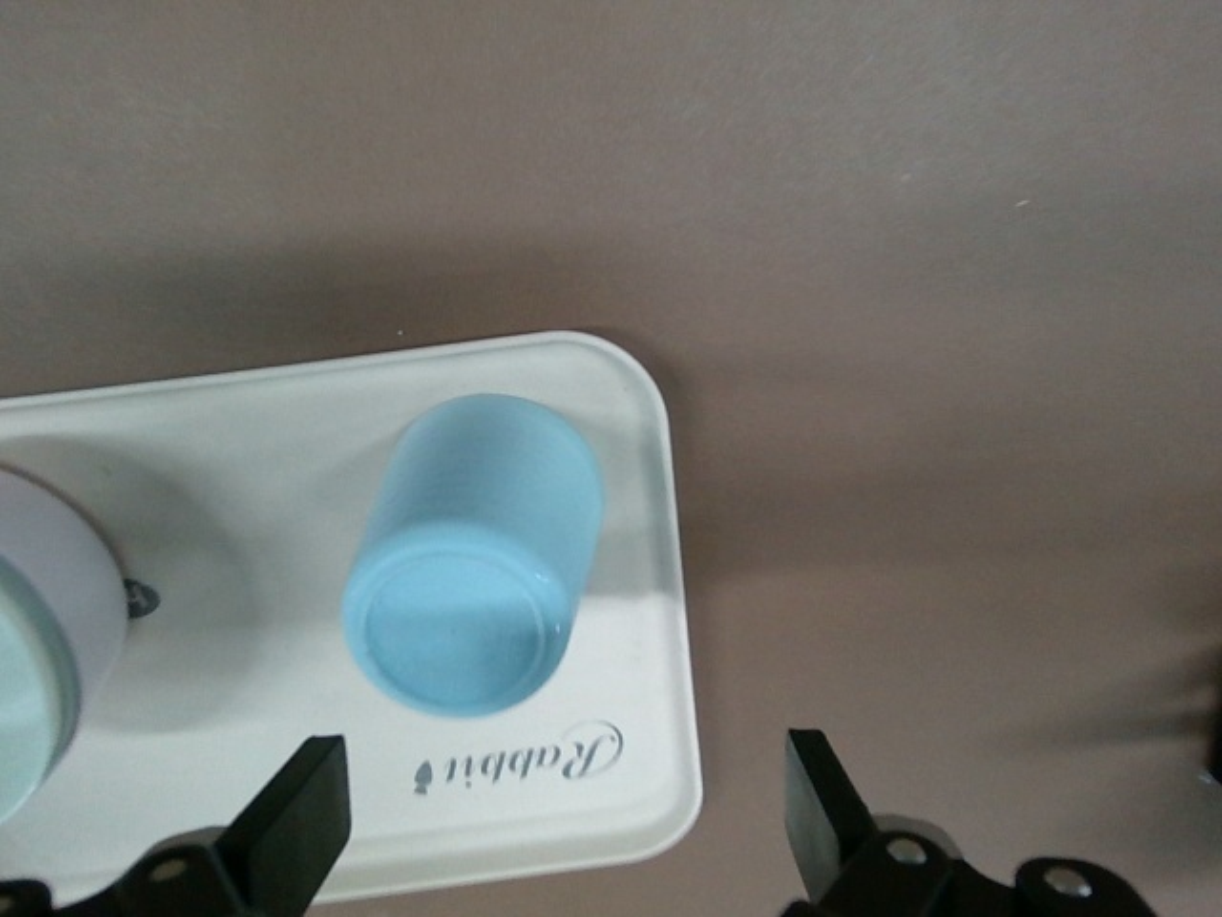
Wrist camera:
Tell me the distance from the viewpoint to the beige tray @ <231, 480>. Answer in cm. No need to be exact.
It's roughly 25 centimeters from the lens.
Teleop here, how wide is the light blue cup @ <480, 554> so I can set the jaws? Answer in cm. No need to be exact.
Looks like 6 centimeters.
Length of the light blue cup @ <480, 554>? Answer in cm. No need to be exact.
10 centimeters end to end.
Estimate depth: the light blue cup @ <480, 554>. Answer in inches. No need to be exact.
Maybe 7 inches.
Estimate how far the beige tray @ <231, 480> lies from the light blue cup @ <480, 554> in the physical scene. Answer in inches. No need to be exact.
About 5 inches apart.
